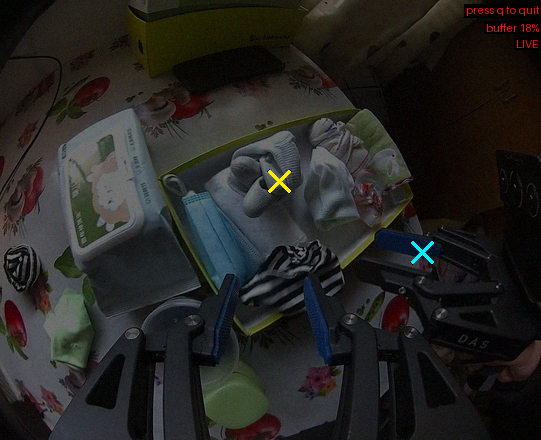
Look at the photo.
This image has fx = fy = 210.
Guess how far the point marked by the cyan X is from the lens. 13.8 cm.
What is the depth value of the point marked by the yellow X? 15.2 cm.
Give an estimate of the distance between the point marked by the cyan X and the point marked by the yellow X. 13.3 cm.
